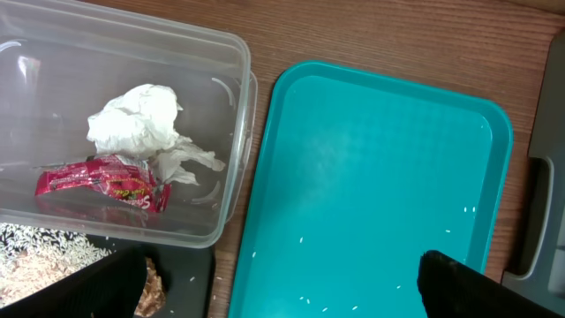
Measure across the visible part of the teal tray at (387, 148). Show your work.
Real size ≈ 30.4 cm
Edges: (253, 185), (490, 235)
Size in the image = √((490 − 253)² + (235 − 185)²) = 242 px
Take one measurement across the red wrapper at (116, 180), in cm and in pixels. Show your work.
Real size ≈ 12.2 cm
Edges: (48, 170), (170, 188)
Size in the image = √((170 − 48)² + (188 − 170)²) = 123 px
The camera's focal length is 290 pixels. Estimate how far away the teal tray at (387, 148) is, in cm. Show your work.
Distance = focal length × real size ÷ size in the image = 290 × 30.4 ÷ 242 = 36.4 cm
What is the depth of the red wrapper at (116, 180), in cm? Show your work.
Distance = focal length × real size ÷ size in the image = 290 × 12.2 ÷ 123 = 28.8 cm
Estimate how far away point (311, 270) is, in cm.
35.5
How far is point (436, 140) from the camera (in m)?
0.362
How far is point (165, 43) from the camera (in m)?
0.304
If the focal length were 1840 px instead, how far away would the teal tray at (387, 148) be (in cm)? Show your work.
Distance = focal length × real size ÷ size in the image = 1840 × 30.4 ÷ 242 = 231.1 cm
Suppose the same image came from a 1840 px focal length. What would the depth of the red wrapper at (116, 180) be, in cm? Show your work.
Distance = focal length × real size ÷ size in the image = 1840 × 12.2 ÷ 123 = 182.5 cm
